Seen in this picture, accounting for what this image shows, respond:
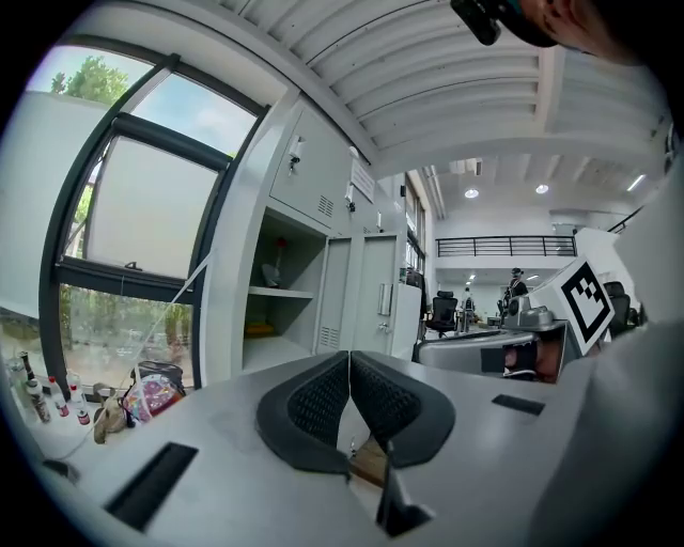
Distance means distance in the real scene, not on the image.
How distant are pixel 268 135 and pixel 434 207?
23.193ft

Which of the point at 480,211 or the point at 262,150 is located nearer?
the point at 262,150

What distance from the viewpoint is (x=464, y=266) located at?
540.9 centimetres

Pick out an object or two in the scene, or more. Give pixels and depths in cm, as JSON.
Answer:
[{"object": "open door", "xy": [368, 295], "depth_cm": 47.2}]

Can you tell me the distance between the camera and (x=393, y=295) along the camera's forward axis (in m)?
0.432

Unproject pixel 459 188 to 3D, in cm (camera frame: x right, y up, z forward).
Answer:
(418.4, 310.0, 476.0)

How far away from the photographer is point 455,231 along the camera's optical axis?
5760 millimetres

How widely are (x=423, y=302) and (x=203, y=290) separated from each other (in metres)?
2.965

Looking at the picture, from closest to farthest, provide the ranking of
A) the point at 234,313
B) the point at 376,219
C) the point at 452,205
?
the point at 234,313, the point at 376,219, the point at 452,205

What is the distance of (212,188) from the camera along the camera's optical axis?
30.88 inches

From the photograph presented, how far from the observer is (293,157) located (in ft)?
1.311

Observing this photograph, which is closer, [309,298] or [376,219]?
[309,298]

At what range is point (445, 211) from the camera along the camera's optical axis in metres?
5.857

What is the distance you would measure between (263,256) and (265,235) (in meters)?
0.099

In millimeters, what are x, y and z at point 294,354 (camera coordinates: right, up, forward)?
(-163, -266, 485)

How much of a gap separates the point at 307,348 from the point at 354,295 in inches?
11.13

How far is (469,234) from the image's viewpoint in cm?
537.1

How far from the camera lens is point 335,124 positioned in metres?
1.231
